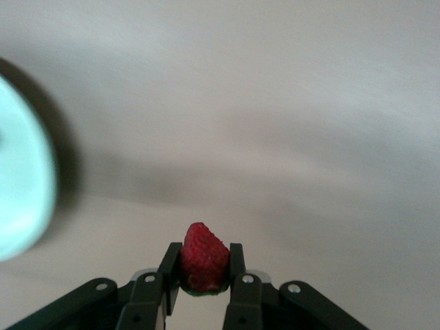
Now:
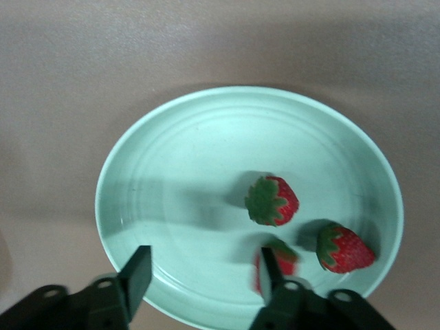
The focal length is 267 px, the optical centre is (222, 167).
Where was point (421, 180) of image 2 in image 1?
[96, 146]
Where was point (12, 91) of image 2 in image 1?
out of view
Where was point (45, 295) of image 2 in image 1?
on the gripper
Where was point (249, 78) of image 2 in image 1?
out of view
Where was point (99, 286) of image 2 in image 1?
on the gripper
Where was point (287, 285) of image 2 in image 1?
on the gripper
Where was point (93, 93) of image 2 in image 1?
out of view
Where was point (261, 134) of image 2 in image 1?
out of view
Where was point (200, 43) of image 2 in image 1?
out of view
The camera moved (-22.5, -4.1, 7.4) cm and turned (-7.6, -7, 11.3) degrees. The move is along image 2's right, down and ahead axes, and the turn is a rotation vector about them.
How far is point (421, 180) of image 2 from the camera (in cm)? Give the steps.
Same point in image 1: (96, 146)
Lens distortion: small
With the camera's turn undone = (96, 146) rotated by (7.6, 7, -11.3) degrees = (127, 133)
Disparity in x = 127 - 421 = -294 px
Pixels from centre = 127 - 222 = -95 px
Depth = (focal length · move right - pixels from centre · move ahead) / disparity = (267 · (-22.5) - (-95) · 7.4) / (-294) = (-6007.5 - (-703)) / (-294) = -5304.5 / (-294) = 18.0 cm
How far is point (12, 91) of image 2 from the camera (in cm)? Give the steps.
Same point in image 1: out of view, so can't triangulate
Depth by eye ≈ 17.7 cm
